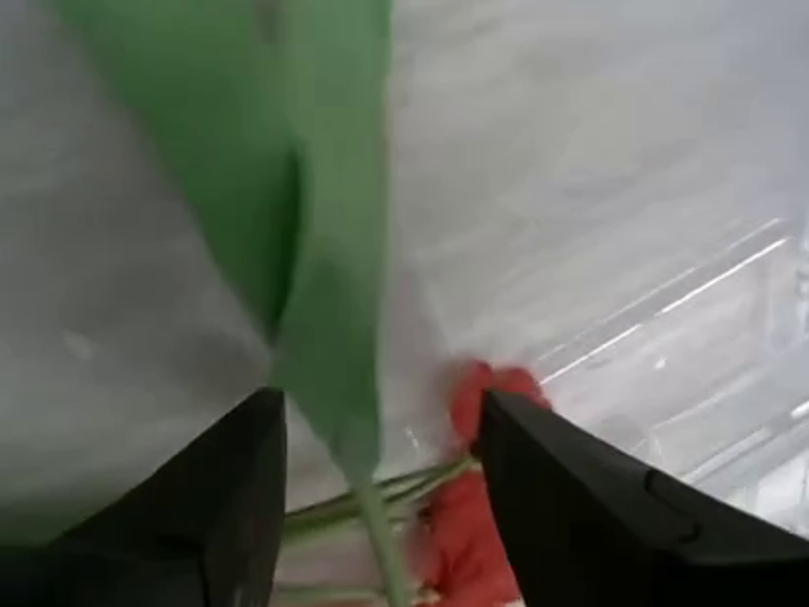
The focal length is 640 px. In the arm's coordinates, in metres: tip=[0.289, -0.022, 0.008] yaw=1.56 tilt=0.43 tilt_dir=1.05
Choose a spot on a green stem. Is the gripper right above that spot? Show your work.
Green stem: pixel (345, 325)
Where the gripper would land: (364, 387)
Gap right in the picture ≈ -0.004 m
Gap up in the picture ≈ 0.015 m
Picture right, in the arm's axes = (cos(yaw), sin(yaw)) = (cos(1.56), sin(1.56)) = (0.011, 1.000)
Picture up, in the arm's axes = (-sin(yaw), cos(yaw)) = (-1.000, 0.011)
Move = gap right × picture right + gap up × picture up = -0.004 × (0.011, 1.000) + 0.015 × (-1.000, 0.011) = (-0.015, -0.004) m
Goal = tip + move = (0.289, -0.022) + (-0.015, -0.004) = (0.274, -0.026) m
Distance to move = √((-0.015)² + (-0.004)²) = 0.016 m
Lined up (within 0.02 m)? 0.016 < 0.02, so yes
